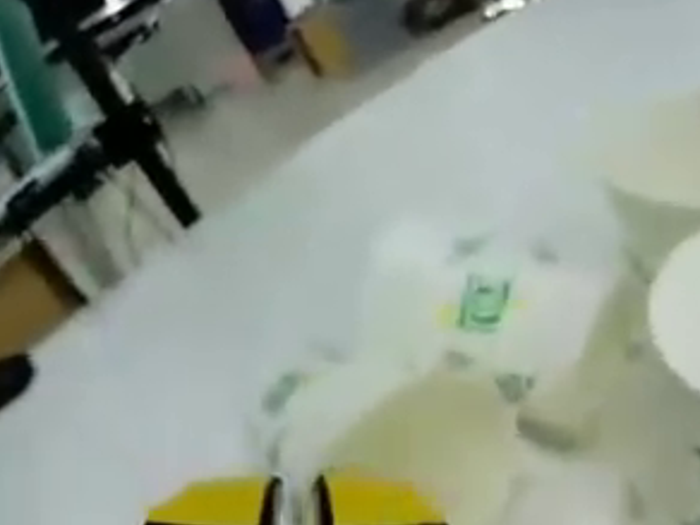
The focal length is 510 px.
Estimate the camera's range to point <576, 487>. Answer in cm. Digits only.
14.3
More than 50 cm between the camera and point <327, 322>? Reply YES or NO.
NO
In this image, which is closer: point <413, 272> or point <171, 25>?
point <413, 272>
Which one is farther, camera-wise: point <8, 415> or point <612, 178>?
point <8, 415>
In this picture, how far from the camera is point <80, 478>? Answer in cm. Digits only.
25.7
